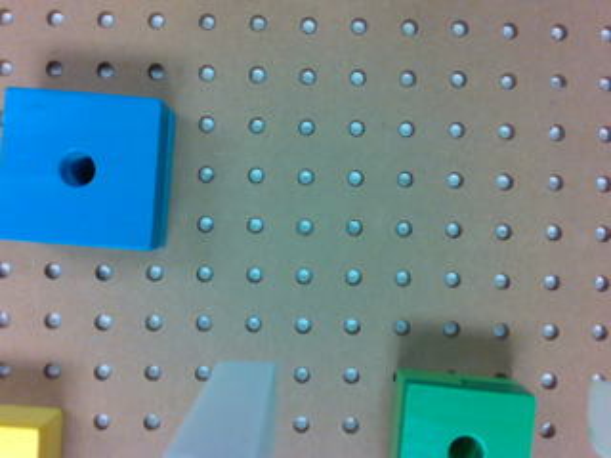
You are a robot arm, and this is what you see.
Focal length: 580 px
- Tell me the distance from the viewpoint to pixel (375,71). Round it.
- around 0.30 metres
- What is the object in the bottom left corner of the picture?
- It is a yellow block, only partly in view.
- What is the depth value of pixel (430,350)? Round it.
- around 0.30 metres
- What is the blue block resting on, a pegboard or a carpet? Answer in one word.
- Pegboard
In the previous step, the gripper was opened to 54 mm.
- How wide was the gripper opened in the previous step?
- The gripper was opened to 54 mm.
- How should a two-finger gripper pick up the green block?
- Line the fingers up with two opposite flat sides, close gently until they hold it firmly, then lift straight up.
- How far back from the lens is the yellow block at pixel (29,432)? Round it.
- around 0.27 metres
